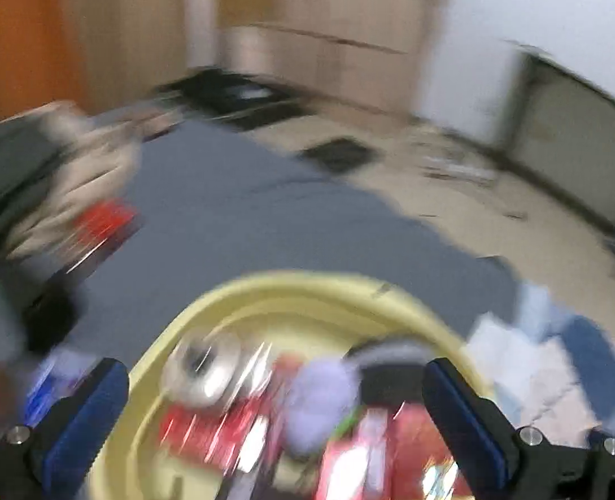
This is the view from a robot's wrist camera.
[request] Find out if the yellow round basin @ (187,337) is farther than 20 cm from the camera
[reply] Yes.
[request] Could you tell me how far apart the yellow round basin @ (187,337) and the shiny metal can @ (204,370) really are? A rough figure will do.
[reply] Approx. 5 cm.
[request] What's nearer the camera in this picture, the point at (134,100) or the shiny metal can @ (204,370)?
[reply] The shiny metal can @ (204,370).
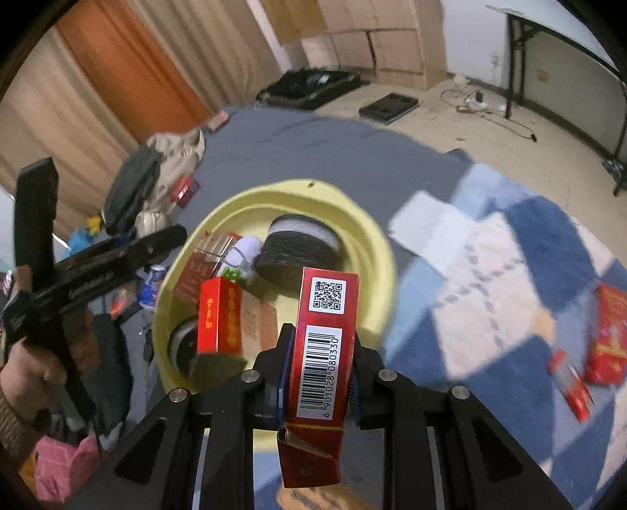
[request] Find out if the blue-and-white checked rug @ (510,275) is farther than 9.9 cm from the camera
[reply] Yes.
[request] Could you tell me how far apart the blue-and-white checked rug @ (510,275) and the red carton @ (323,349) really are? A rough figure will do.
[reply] Approx. 20 cm.
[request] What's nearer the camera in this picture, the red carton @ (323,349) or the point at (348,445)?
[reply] The red carton @ (323,349).
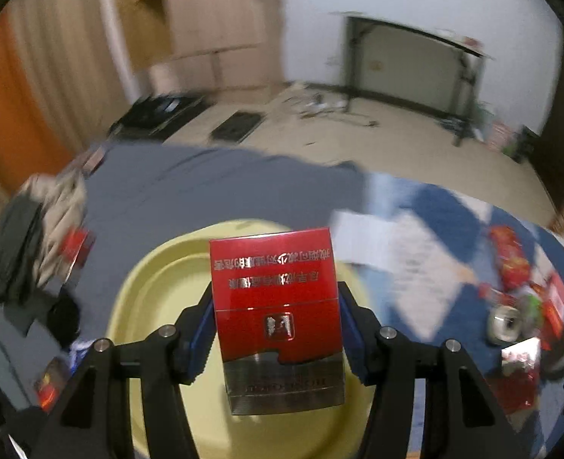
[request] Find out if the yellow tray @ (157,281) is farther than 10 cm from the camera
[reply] Yes.
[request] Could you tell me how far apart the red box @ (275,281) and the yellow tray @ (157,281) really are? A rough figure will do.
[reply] Approx. 19 cm.
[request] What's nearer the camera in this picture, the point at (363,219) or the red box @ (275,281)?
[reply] The red box @ (275,281).
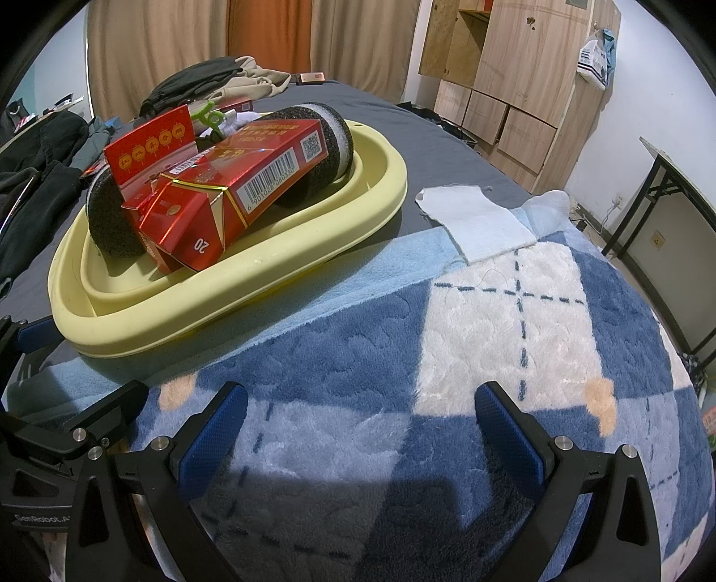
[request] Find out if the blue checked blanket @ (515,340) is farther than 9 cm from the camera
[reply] Yes.
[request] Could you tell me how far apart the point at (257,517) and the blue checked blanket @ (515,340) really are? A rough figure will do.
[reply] Approx. 12 cm.
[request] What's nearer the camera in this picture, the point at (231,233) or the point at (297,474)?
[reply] The point at (297,474).
